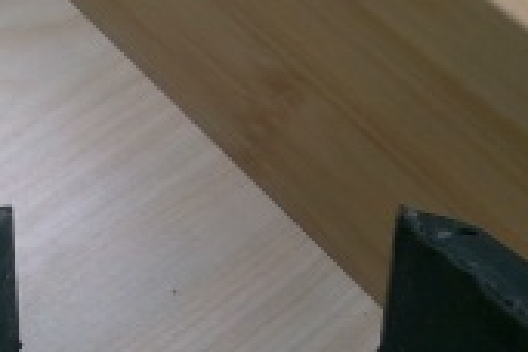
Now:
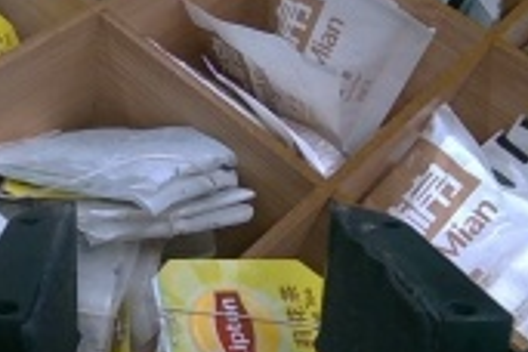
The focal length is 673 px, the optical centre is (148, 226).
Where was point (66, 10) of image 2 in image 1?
out of view
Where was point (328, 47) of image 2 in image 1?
out of view
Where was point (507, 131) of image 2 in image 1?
out of view
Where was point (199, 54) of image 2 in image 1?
out of view
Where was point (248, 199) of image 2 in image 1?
out of view
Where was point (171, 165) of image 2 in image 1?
out of view
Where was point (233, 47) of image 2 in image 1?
out of view
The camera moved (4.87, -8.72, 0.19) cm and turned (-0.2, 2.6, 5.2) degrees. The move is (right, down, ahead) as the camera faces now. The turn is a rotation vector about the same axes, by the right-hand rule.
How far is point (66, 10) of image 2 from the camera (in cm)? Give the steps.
Same point in image 1: out of view, so can't triangulate
Estimated depth: about 17.0 cm
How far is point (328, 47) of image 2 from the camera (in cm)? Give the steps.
Same point in image 1: out of view, so can't triangulate
Estimated depth: about 19.2 cm
